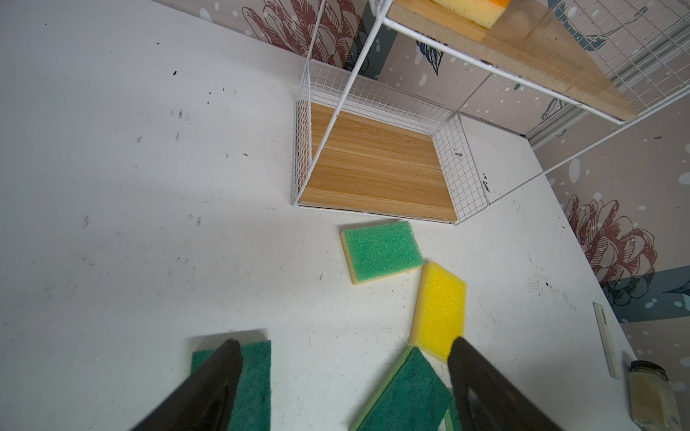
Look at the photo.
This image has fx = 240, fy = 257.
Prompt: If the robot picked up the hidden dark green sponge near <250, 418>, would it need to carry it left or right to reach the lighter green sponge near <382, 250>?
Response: right

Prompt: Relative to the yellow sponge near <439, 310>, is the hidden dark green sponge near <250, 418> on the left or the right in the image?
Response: left

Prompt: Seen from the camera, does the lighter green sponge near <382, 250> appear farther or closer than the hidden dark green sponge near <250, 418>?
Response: farther

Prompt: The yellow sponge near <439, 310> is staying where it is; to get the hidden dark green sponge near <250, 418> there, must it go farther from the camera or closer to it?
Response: farther

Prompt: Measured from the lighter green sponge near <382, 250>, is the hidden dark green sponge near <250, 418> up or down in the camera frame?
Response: down

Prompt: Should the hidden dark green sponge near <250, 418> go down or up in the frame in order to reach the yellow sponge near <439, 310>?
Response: up

